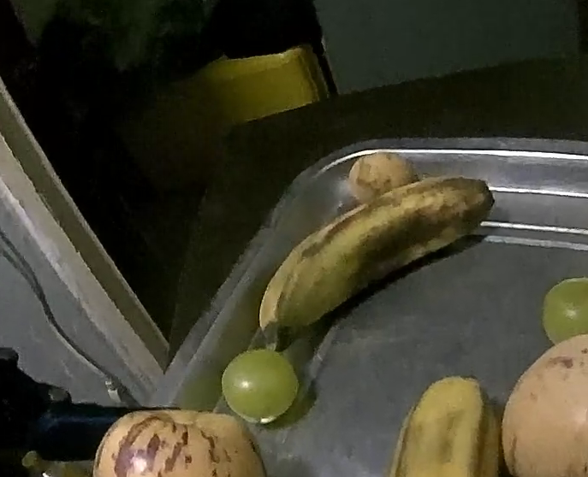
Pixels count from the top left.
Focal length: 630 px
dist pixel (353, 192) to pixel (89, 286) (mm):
665
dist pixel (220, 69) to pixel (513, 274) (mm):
1478
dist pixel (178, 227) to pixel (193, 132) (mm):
261
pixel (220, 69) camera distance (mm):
1621
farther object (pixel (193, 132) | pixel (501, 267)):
pixel (193, 132)
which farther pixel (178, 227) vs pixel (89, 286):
pixel (178, 227)
